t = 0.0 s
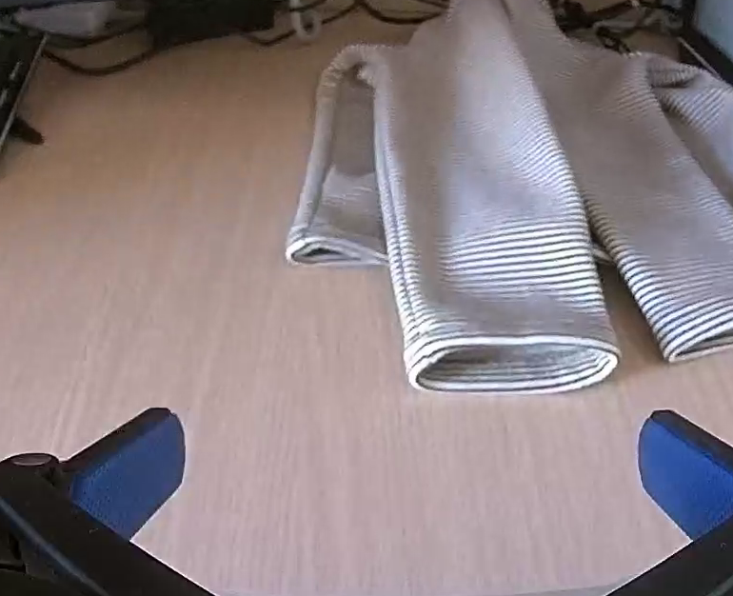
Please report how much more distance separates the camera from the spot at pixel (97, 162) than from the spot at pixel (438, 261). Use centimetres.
7.7
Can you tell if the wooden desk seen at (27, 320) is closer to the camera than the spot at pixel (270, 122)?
yes
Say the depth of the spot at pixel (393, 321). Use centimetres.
34.9
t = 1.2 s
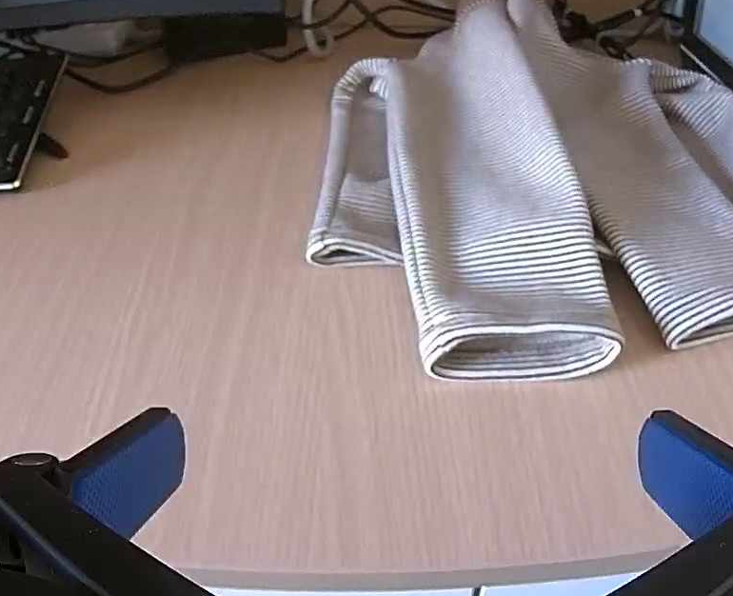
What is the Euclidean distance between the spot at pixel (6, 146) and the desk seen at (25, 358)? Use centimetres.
17.3
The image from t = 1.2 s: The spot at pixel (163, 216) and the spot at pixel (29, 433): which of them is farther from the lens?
spot at pixel (163, 216)
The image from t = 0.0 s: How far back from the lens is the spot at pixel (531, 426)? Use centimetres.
30.4
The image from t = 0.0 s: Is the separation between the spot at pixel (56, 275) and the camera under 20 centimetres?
no
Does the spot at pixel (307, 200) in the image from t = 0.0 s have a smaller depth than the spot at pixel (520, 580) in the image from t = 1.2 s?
no
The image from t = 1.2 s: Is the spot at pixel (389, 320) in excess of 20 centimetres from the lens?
yes
